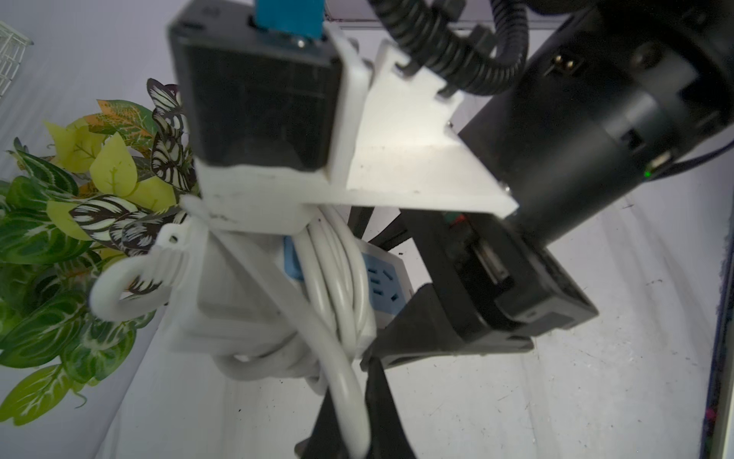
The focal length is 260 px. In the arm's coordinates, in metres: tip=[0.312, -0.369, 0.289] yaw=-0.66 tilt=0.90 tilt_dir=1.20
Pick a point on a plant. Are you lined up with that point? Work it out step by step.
Plant: pixel (85, 214)
Going straight down, the gripper lands at: (361, 372)
Error right in the image ~ -0.221 m
Error up in the image ~ 0.092 m
Image right, in the arm's axes = (cos(yaw), sin(yaw)) = (cos(-0.66), sin(-0.66)) = (0.790, -0.613)
Image up, in the arm's axes = (-sin(yaw), cos(yaw)) = (0.613, 0.790)
Move = error right * image right + error up * image up = -0.221 * (0.790, -0.613) + 0.092 * (0.613, 0.790) = (-0.118, 0.208) m
Target = tip + move = (0.312, -0.369) + (-0.118, 0.208) = (0.194, -0.161) m
Length of the move = sqrt((-0.118)**2 + 0.208**2) = 0.239 m
Lined up (within 0.02 m)? 0.239 >= 0.02, so no
